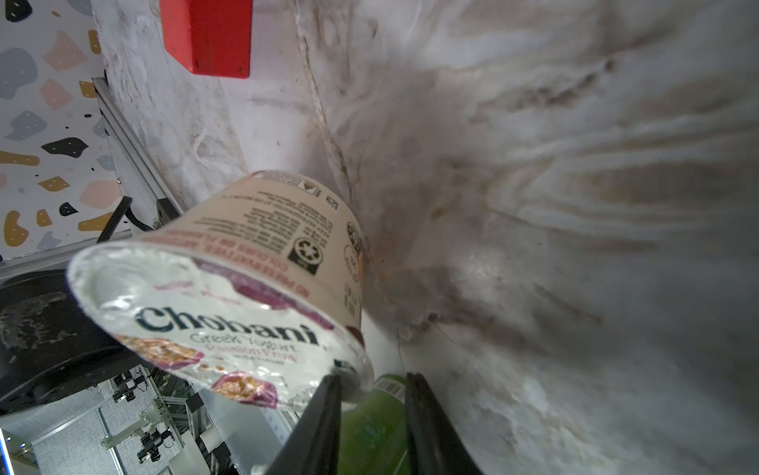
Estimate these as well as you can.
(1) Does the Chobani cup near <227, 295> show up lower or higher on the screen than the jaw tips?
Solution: higher
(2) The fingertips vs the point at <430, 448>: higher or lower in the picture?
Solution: higher
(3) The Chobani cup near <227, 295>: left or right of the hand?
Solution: left
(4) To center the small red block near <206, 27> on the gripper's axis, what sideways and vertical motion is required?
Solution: left by 7.6 centimetres / up by 11.3 centimetres
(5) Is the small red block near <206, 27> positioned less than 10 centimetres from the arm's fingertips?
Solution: nope
